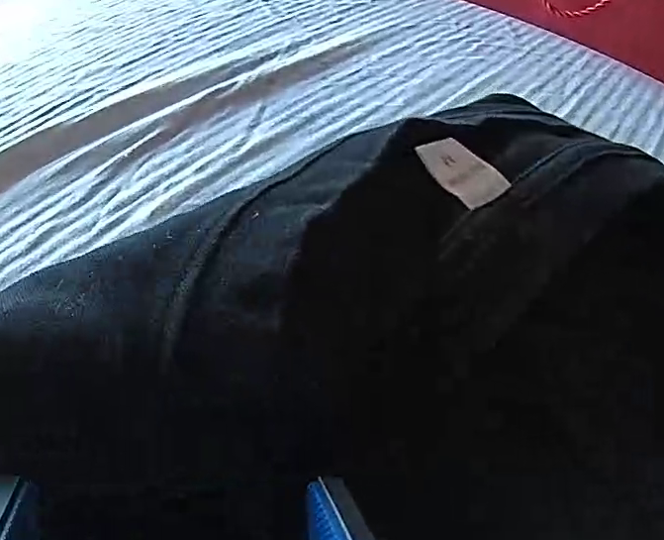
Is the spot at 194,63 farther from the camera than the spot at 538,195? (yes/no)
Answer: yes
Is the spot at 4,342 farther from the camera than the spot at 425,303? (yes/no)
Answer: no
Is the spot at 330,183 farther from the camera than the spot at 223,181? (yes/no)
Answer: no
